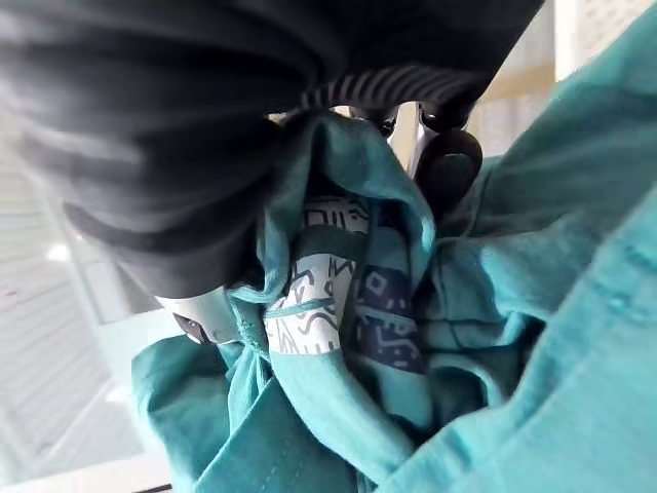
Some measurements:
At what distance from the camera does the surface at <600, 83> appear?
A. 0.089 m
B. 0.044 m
A
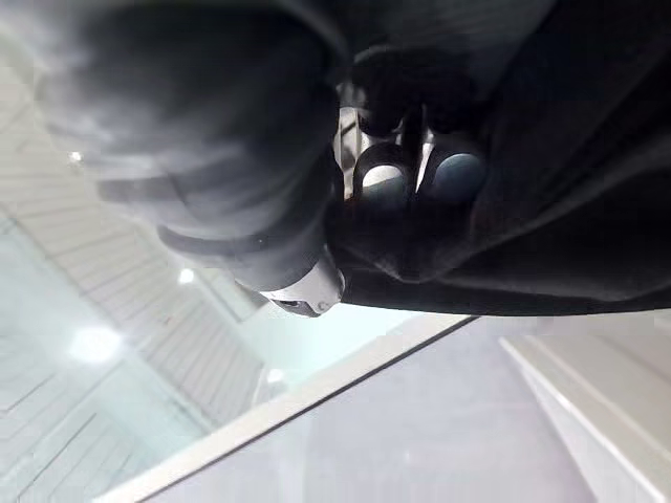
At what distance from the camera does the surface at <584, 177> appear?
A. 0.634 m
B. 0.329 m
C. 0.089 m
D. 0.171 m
C
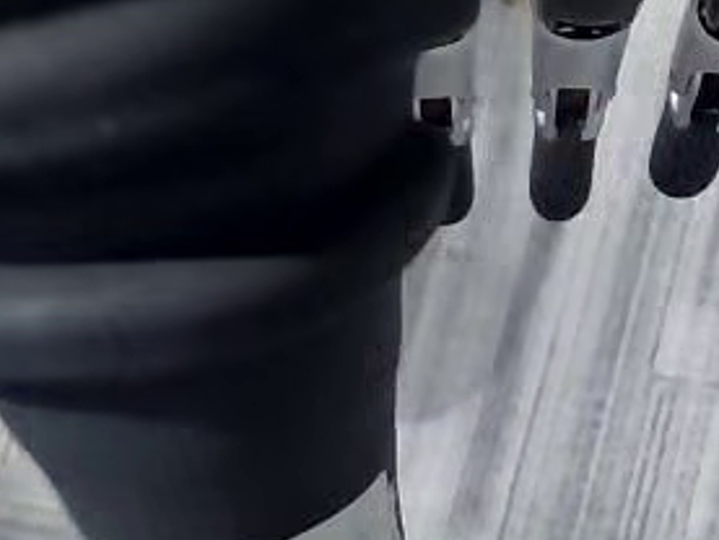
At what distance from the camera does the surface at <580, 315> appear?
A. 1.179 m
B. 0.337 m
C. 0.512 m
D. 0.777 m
C
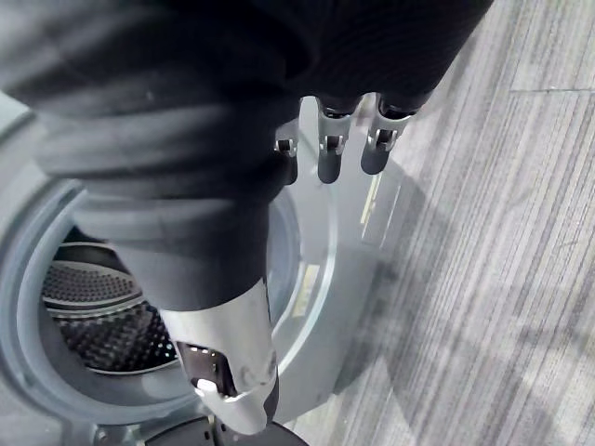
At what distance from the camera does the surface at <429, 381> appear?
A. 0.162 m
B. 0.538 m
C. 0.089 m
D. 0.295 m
B
